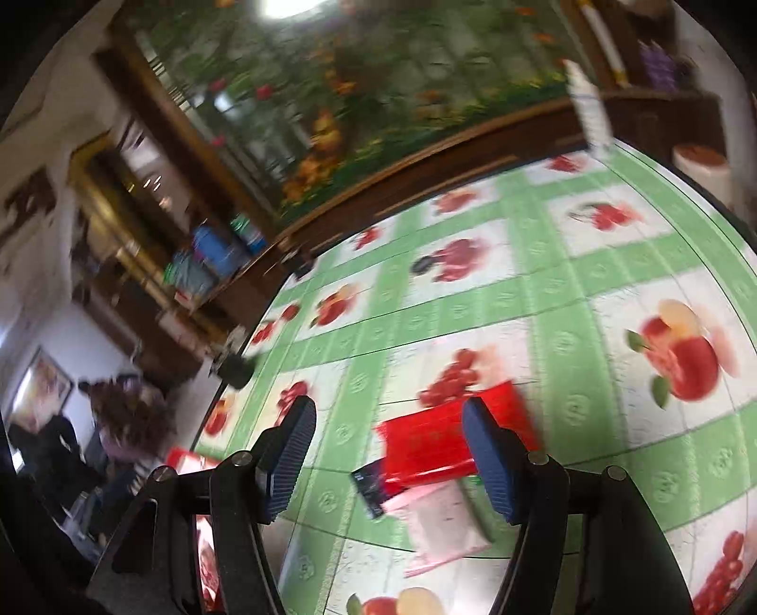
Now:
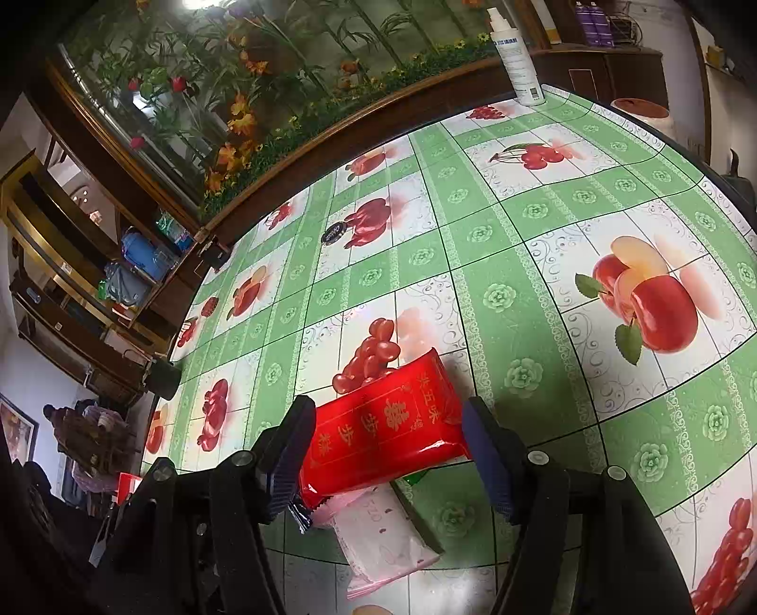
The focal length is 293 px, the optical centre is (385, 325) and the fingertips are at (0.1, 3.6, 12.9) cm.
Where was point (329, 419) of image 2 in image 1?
[411, 427]
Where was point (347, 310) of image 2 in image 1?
[435, 337]
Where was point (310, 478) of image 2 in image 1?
[392, 472]
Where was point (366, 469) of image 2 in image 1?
[438, 469]
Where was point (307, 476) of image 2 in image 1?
[390, 470]
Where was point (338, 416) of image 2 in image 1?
[420, 424]
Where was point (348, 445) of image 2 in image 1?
[427, 448]
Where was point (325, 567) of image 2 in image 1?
[383, 551]
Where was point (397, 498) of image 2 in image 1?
[462, 495]
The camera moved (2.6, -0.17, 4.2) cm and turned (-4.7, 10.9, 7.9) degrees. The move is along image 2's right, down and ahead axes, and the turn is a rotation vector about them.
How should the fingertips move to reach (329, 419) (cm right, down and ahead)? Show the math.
In image 1: (411, 427)
Lens distortion: too large to triangulate
Estimated depth ≈ 15.4 cm
Right of the camera ≈ -3.2 cm
Down from the camera ≈ 5.2 cm
From the fingertips = (right, down, depth) − fingertips = (-3.2, 5.2, 15.4) − (0.1, 3.6, 12.9) = (-3.3, 1.6, 2.5) cm
Between the fingers? no
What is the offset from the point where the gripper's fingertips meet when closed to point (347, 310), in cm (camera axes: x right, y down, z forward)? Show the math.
In image 1: (435, 337)
Lens distortion: small
With the camera's turn undone = (435, 337) rotated by (4.7, -10.9, -7.9) degrees = (378, 310)
Disparity in x = 378 − 347 = 31 px
Pixels from centre = 378 − 385 = -7 px
Depth = (focal length × move right − pixels from centre × move ahead) ÷ disparity = (293 × 2.6 − (-7) × 4.2) ÷ 31 = (761.8 − (-29.4)) ÷ 31 = 791.2 ÷ 31 = 25.5 cm
Right of the camera = (x − centre x) × depth ÷ focal length = (347 − 385) × 25.5 ÷ 293 = -3.3 cm
Down from the camera = (y − centre y) × depth ÷ focal length = (310 − 325) × 25.5 ÷ 293 = -1.3 cm
From the fingertips = (right, down, depth) − fingertips = (-3.3, -1.3, 25.5) − (0.1, 3.6, 12.9) = (-3.4, -4.9, 12.6) cm
Between the fingers? no
